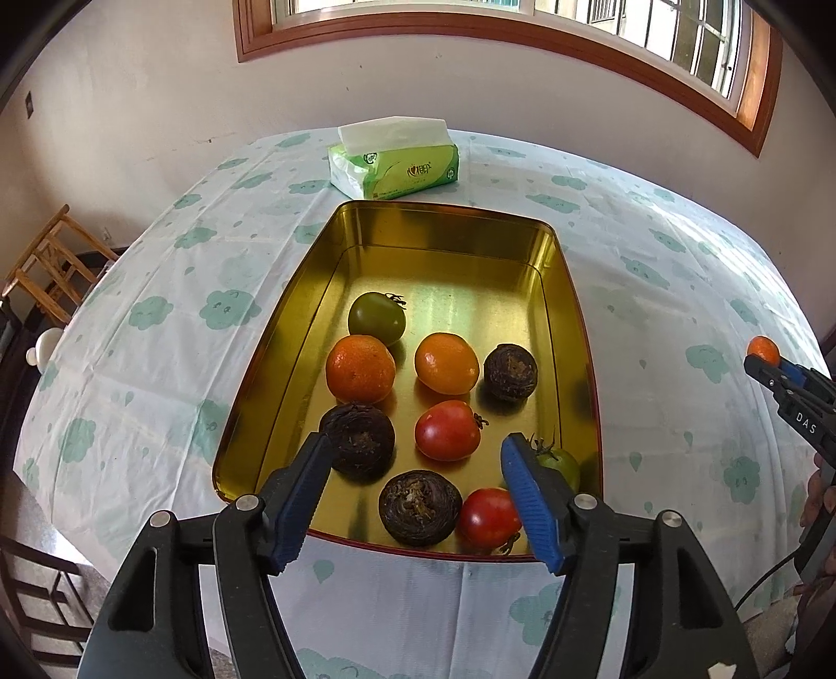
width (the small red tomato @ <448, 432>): 3.2 cm
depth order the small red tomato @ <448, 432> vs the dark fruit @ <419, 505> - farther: the small red tomato
